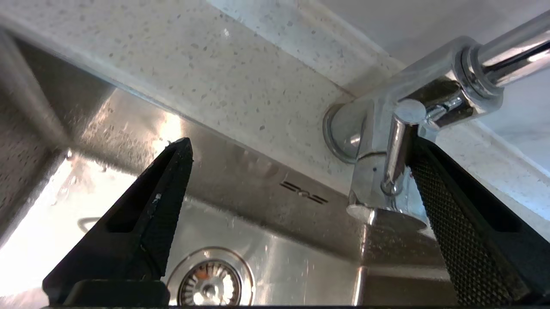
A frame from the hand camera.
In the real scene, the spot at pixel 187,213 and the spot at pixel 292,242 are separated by 15.6 cm, point to point.
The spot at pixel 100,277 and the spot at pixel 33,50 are 19.4 cm apart.
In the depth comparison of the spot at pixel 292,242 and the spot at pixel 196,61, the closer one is the spot at pixel 196,61.
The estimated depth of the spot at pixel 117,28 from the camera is 19.3 cm.
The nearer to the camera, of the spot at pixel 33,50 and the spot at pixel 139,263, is the spot at pixel 139,263.
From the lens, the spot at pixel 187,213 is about 37.0 cm away.
